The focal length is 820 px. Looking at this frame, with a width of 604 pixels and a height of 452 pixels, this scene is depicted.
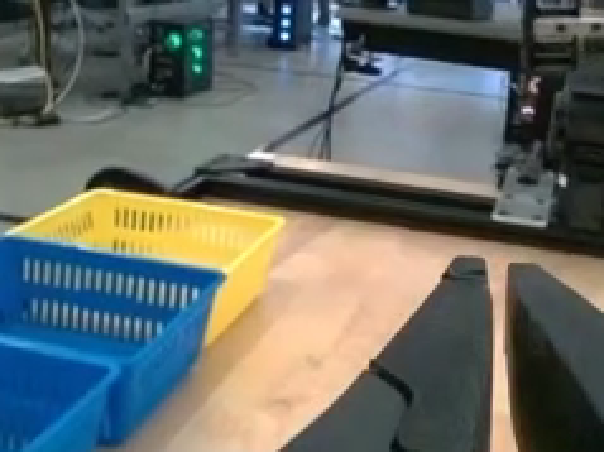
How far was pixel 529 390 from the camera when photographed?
0.292 ft

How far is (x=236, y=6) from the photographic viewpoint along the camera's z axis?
574.7 cm

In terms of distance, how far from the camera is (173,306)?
515 mm

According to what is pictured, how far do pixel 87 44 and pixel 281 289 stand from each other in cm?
471.8

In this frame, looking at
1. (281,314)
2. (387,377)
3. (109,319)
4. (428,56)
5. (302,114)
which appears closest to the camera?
(387,377)

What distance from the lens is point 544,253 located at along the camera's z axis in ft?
2.329

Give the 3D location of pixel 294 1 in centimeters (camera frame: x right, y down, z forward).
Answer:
(-4.8, -160.9, 580.1)

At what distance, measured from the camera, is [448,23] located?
1.208 meters

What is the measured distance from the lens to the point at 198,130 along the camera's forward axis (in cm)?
437.6

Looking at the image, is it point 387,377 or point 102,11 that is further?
point 102,11

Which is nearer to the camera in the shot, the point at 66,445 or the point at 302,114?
the point at 66,445

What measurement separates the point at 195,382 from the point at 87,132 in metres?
3.909

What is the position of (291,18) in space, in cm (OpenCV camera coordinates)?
(-6.5, -149.7, 586.8)

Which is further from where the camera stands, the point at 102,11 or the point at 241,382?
the point at 102,11

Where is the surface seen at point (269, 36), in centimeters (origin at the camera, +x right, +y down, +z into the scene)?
(-23.1, -139.9, 602.3)

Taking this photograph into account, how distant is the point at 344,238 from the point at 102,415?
0.337 m

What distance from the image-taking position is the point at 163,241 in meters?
0.637

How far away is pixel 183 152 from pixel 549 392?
3.916 metres

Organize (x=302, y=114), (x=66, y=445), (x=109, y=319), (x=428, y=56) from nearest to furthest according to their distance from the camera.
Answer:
(x=66, y=445)
(x=109, y=319)
(x=428, y=56)
(x=302, y=114)

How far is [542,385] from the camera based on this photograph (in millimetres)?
84

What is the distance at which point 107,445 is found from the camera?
0.441m

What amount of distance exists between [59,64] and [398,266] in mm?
4744

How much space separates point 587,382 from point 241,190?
74.6cm
